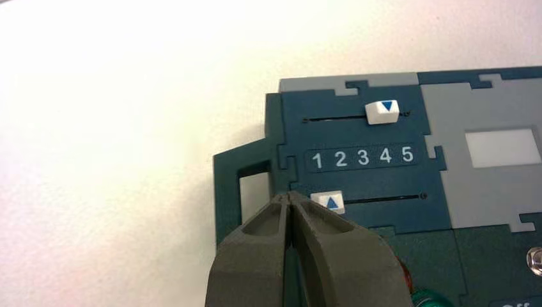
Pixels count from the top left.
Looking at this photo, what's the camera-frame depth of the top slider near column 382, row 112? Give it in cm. Roughly 17.2 centimeters.
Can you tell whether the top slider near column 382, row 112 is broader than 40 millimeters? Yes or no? no
